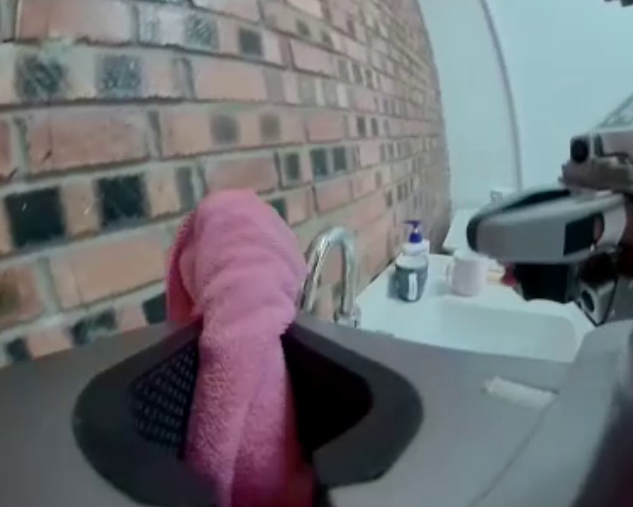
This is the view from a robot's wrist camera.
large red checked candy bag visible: 0.
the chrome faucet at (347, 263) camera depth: 15.2 inches.
